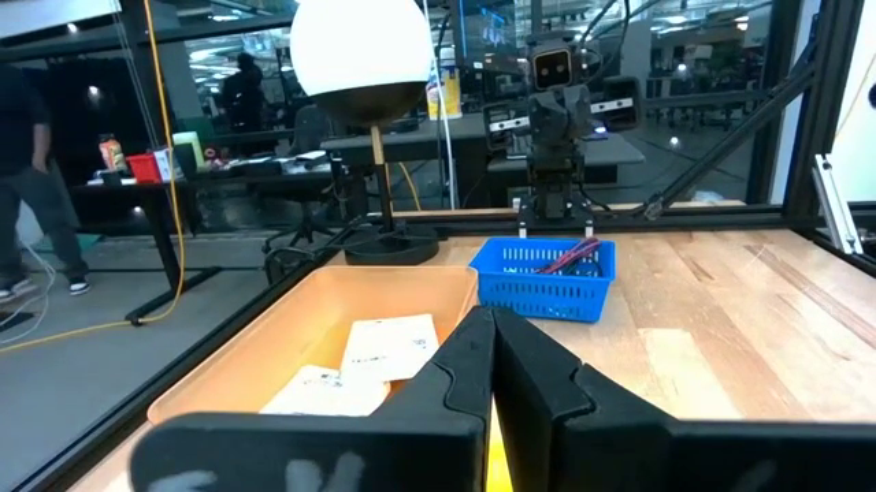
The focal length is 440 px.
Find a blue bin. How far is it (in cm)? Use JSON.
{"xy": [555, 295], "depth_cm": 46.2}
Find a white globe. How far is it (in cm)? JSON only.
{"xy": [360, 40], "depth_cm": 56.8}
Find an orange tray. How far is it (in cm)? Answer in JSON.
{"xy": [296, 335], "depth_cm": 45.0}
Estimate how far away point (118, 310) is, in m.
2.727
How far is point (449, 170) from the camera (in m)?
1.087
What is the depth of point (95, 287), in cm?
315.2
